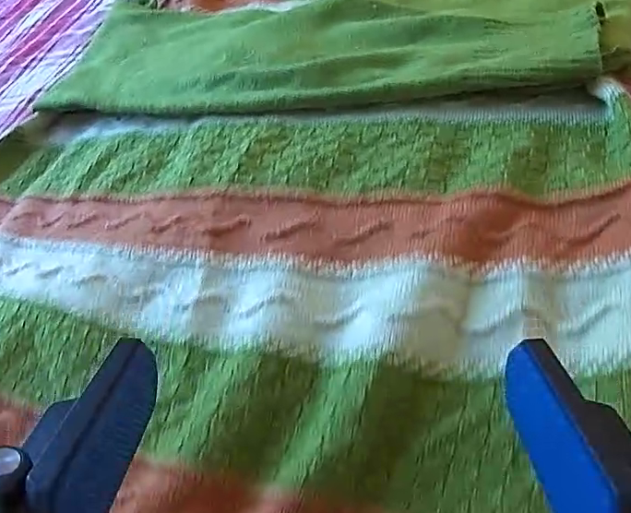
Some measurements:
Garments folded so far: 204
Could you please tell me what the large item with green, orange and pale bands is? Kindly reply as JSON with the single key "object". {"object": "sweater"}
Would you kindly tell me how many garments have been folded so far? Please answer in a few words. 204 garments
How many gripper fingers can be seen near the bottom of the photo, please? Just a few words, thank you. Two fingers
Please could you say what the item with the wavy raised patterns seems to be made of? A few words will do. Knitted yarn
Report the point-to-point distance between the point at (505, 321) and the striped knit sweater at (303, 263). 7.7 cm
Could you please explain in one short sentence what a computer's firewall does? A firewall monitors network traffic and blocks connections that aren't allowed.
